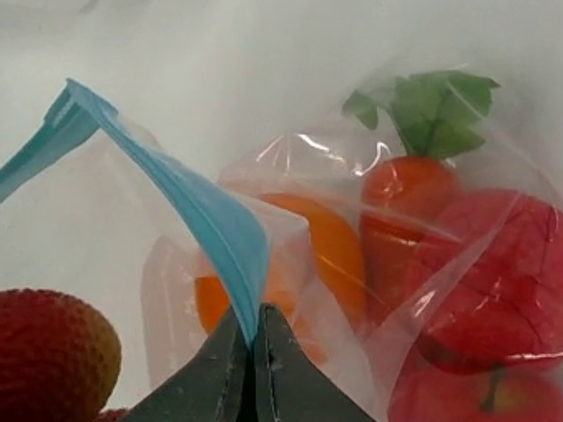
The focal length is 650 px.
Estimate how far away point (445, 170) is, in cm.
29.4
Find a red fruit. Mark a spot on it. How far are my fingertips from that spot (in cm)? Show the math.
Where the fingertips would meet: at (252, 316), depth ≈ 14.9 cm
Red fruit: at (528, 304), depth ≈ 26.4 cm
Forward = object depth - fingertip depth = 26.4 - 14.9 = 11.5 cm
Right of the fingertips ≈ 10.9 cm
Down from the fingertips ≈ 1.1 cm
Straight-line distance = √(forward² + right² + down²) = √(11.5² + 10.9² + 1.1²) = 15.9 cm
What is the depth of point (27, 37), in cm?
44.5
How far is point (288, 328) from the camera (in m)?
0.13
